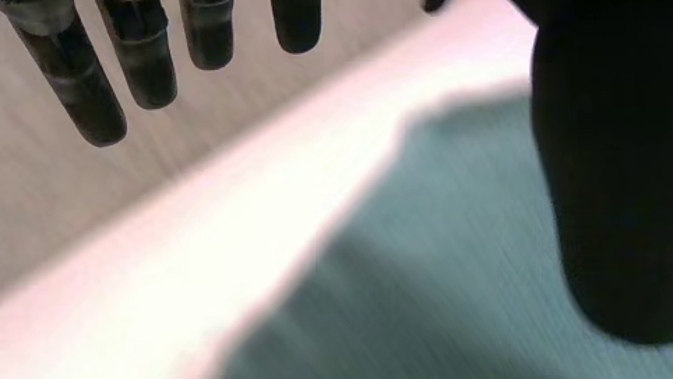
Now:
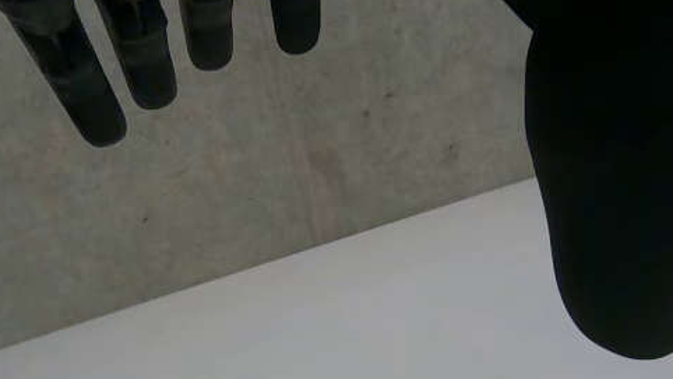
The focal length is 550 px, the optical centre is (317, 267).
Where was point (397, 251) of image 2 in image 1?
[254, 159]
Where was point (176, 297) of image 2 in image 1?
[28, 279]
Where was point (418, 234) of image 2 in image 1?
[274, 135]
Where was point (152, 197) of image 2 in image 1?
out of view
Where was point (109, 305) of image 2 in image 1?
out of view
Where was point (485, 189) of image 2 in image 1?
[337, 70]
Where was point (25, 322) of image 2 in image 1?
out of view
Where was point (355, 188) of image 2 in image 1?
[195, 104]
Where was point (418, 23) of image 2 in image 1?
out of view
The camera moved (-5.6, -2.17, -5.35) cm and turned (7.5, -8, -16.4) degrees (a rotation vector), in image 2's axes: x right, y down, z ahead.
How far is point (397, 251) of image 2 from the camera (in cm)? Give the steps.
In image 1: (254, 159)
Lens distortion: small
With the camera's turn undone = (254, 159) rotated by (-7.5, 8, 16.4) degrees = (353, 229)
Parallax in x = 353 - 397 = -44 px
Pixels from centre = 353 - 317 = 36 px
Depth = (focal length × move right - pixels from centre × move ahead) / parallax = (550 × (-5.6) - 36 × (-5.35)) / (-44) = (-3080 - (-192.6)) / (-44) = -2887.4 / (-44) = 65.6 cm
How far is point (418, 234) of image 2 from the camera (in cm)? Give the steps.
In image 1: (274, 135)
Lens distortion: small
With the camera's turn undone = (274, 135) rotated by (-7.5, 8, 16.4) degrees = (378, 212)
Parallax in x = 378 - 418 = -40 px
Pixels from centre = 378 - 317 = 61 px
Depth = (focal length × move right - pixels from centre × move ahead) / parallax = (550 × (-5.6) - 61 × (-5.35)) / (-40) = (-3080 - (-326.35)) / (-40) = -2753.65 / (-40) = 68.8 cm
